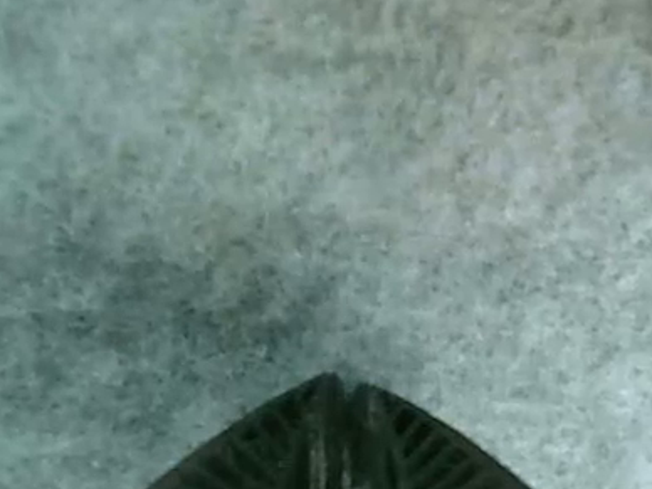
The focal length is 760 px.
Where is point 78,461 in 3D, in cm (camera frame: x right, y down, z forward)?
(-4.5, 4.0, 14.4)

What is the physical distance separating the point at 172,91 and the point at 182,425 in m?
0.06

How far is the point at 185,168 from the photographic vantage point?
5.58 inches

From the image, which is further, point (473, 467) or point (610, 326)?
point (610, 326)

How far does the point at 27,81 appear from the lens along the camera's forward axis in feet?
0.47

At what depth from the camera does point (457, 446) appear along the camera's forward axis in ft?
0.35

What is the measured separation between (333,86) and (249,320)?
46 millimetres

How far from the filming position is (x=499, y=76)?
13.9cm

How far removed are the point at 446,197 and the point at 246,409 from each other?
5.4 centimetres

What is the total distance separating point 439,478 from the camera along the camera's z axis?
0.336 ft

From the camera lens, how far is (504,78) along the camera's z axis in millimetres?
139

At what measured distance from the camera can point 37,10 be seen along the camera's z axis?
0.466 feet

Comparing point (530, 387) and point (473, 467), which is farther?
point (530, 387)

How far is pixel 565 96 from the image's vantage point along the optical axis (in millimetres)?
138

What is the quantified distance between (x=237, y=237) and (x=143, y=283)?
0.063ft

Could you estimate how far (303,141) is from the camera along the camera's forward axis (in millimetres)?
141

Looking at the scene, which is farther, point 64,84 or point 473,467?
point 64,84

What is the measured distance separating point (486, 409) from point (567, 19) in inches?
2.87

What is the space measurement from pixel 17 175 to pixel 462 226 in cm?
8.2

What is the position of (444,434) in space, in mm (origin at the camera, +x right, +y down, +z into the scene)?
(17, 28, 110)

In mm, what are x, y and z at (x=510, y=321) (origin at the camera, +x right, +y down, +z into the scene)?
(34, 14, 140)
